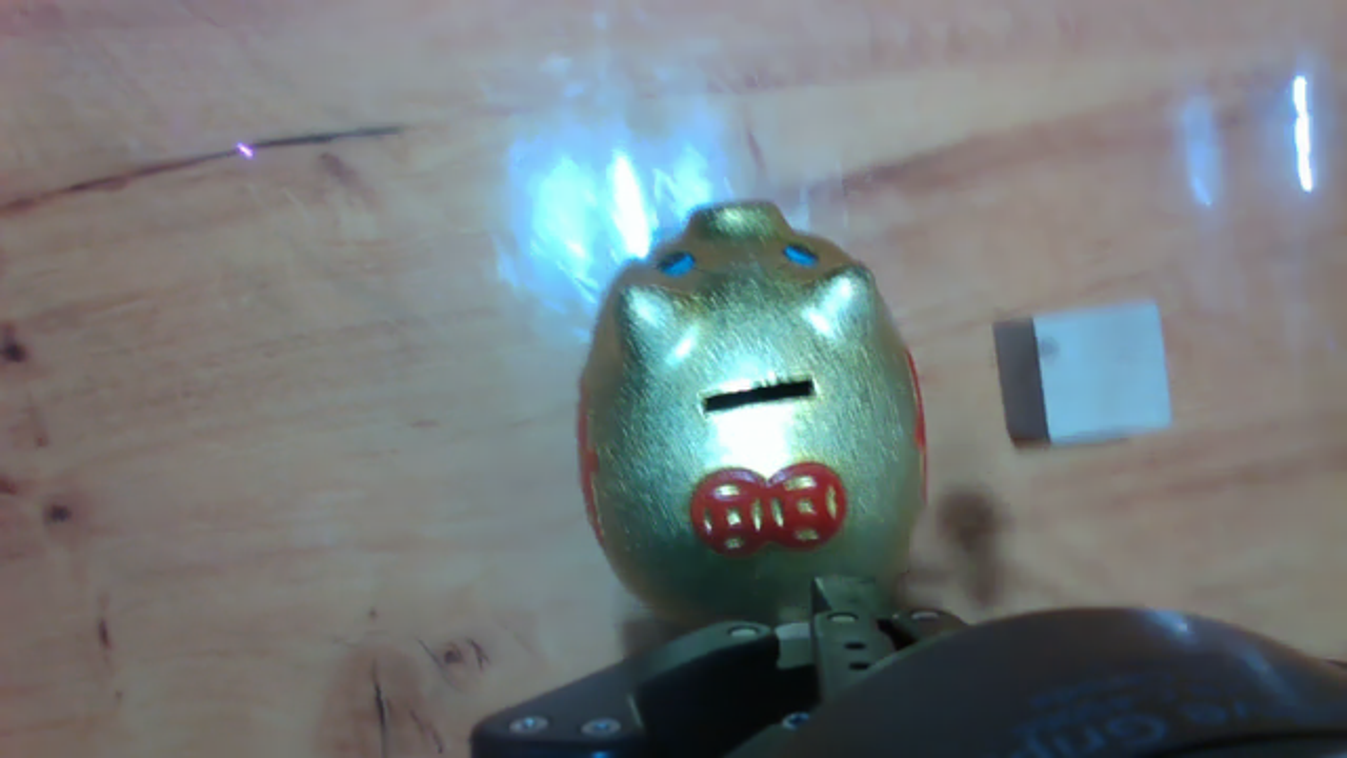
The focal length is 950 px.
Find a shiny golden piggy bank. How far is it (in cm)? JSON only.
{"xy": [754, 434], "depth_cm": 30.6}
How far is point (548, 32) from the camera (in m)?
0.417
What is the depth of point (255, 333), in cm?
41.8
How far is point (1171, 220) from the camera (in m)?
0.430
